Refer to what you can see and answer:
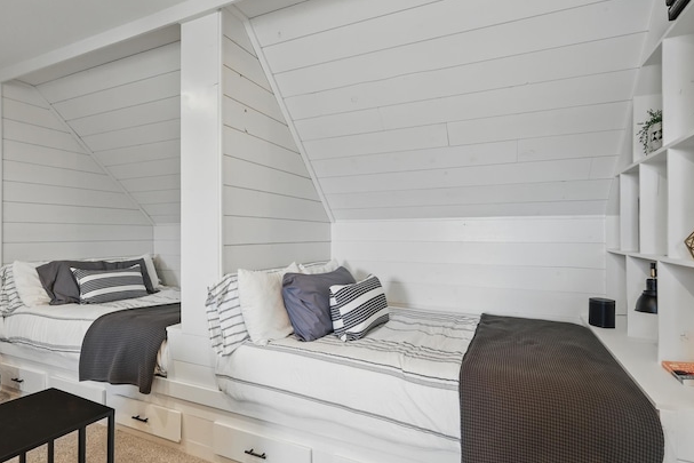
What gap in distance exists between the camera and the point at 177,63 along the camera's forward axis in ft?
7.45

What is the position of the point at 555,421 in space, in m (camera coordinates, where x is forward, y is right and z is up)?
(1.21, 0.64, -0.58)

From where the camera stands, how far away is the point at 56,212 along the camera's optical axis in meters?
2.87

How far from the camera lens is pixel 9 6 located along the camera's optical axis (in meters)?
1.89

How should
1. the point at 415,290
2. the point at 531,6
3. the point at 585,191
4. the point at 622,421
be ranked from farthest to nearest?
the point at 415,290 → the point at 585,191 → the point at 531,6 → the point at 622,421

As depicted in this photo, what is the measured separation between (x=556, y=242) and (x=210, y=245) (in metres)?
1.99

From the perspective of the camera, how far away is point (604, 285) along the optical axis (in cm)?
231

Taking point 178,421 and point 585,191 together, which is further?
point 585,191

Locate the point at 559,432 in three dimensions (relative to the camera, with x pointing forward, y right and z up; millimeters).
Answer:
(1199, 646, -612)

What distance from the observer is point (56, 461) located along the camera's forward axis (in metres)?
1.82

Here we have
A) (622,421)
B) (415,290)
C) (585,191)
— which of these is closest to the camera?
(622,421)

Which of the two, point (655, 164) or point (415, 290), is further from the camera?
point (415, 290)

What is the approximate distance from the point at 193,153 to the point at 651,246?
210 cm

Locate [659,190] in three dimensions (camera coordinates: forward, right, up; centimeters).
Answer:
(167, 132, 17)

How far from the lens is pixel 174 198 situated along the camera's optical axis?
3.13 m

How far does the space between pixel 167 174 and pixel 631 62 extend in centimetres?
290

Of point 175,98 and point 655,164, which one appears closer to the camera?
point 655,164

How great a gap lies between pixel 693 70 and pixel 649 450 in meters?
1.27

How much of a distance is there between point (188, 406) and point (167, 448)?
24cm

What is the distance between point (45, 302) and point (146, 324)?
3.59 ft

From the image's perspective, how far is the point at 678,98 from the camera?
141cm

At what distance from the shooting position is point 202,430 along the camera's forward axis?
1.85m

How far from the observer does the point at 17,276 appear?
252 centimetres
